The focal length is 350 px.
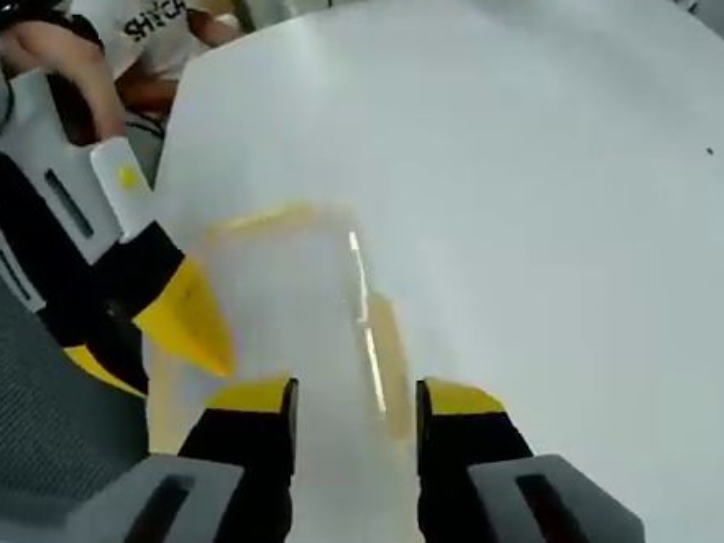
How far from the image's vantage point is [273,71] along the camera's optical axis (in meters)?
0.380

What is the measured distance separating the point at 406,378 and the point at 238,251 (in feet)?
0.513

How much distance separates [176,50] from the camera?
2.021 ft

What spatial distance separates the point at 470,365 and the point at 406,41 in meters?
0.383

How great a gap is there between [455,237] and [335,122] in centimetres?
16.6

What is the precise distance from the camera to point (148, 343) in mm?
237

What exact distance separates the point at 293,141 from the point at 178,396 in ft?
0.795

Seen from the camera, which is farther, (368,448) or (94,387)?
(94,387)

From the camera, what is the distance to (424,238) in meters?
0.239

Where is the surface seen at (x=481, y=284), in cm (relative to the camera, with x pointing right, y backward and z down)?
(7.8, -21.7, 1.0)

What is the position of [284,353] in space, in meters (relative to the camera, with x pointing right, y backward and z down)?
(-0.049, -0.218, 0.054)

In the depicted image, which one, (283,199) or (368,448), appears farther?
(283,199)

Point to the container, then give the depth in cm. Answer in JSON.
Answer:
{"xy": [302, 355], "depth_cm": 21.6}

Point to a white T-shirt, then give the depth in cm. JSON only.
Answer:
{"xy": [146, 18], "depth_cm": 50.7}

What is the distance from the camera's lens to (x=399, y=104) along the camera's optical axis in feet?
1.011

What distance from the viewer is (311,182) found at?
0.278 meters

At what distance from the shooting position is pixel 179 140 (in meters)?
0.347

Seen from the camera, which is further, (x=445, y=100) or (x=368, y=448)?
(x=445, y=100)

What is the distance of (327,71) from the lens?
1.172 feet
